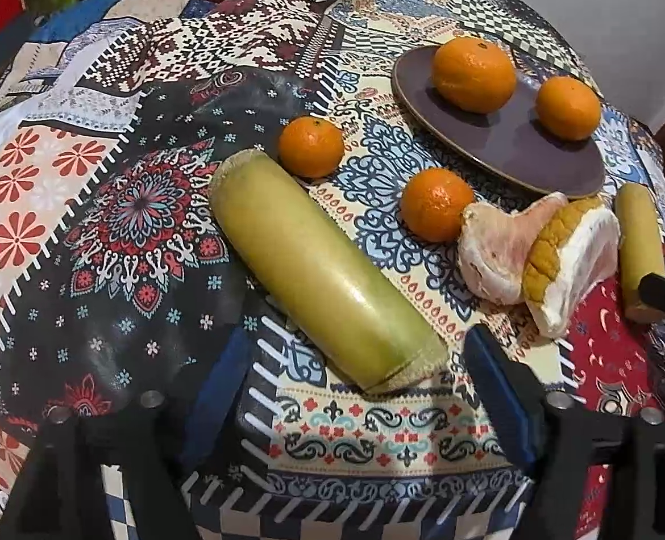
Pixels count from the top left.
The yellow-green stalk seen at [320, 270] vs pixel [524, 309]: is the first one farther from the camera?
No
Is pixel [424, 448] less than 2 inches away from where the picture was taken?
No
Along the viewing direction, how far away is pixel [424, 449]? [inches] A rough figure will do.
5 inches
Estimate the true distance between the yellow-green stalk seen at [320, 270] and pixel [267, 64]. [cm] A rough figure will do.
17 centimetres
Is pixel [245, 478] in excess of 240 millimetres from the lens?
No
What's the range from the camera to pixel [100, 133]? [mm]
205 millimetres
